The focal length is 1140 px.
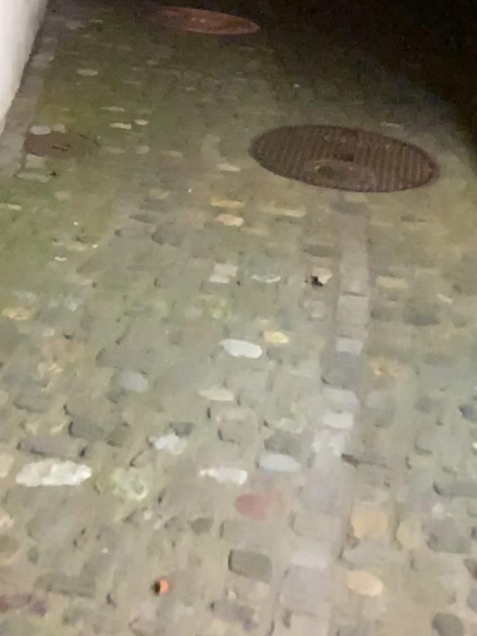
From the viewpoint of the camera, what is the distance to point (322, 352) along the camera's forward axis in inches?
110

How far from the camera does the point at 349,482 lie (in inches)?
90.5

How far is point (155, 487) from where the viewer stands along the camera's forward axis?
7.26ft

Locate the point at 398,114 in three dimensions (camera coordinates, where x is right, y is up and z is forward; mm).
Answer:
(669, 849, 4723)

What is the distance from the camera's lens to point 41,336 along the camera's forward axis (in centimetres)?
268

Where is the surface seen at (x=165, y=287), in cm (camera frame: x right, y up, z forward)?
(-19, 8, 301)

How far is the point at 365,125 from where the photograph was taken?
4535 mm

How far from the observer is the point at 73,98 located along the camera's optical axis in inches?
174

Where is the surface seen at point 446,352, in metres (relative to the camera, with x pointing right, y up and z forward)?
(0.52, -0.08, 2.86)

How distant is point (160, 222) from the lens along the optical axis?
3.41 m

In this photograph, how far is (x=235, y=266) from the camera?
320 cm

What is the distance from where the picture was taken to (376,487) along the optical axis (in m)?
2.29
